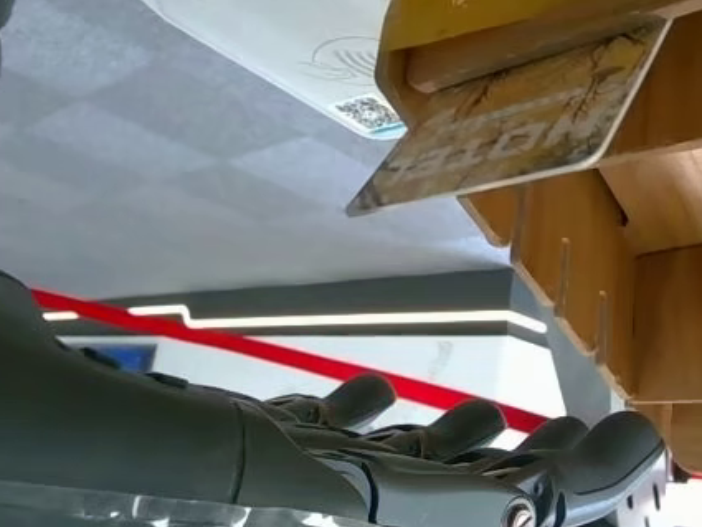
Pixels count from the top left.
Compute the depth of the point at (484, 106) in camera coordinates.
14.0 cm
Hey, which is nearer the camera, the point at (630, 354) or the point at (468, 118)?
the point at (468, 118)
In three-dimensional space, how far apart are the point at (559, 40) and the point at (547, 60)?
0.5 cm
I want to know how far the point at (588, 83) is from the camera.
12.2 cm
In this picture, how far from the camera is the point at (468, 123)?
13.9 cm
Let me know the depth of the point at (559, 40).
13.4 cm
